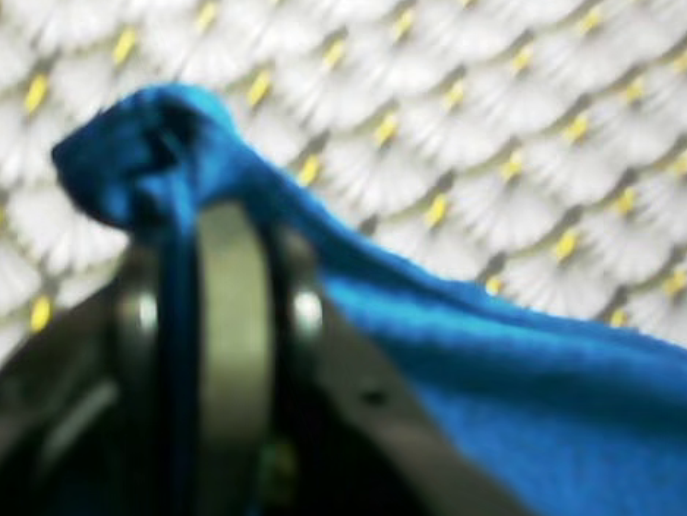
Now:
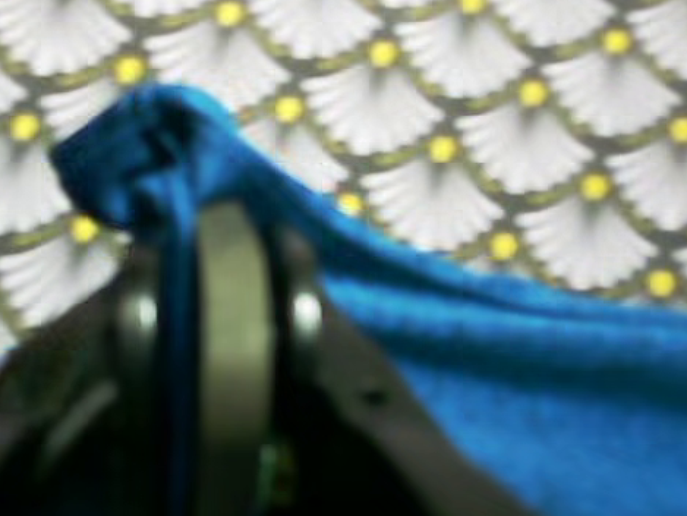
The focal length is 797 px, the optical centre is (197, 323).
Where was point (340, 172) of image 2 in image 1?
hidden
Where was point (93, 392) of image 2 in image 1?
on the gripper
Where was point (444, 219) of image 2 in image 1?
hidden
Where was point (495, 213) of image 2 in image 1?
hidden
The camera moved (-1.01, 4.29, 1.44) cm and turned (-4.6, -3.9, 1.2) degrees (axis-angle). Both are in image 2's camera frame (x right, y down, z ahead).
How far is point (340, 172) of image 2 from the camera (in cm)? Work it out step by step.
Match in image 1: hidden, so can't triangulate
Estimated depth ≈ 18.9 cm
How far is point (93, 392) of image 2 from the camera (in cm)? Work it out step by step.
Match in image 1: it moves with the camera, so can't triangulate
Estimated depth ≈ 9.0 cm
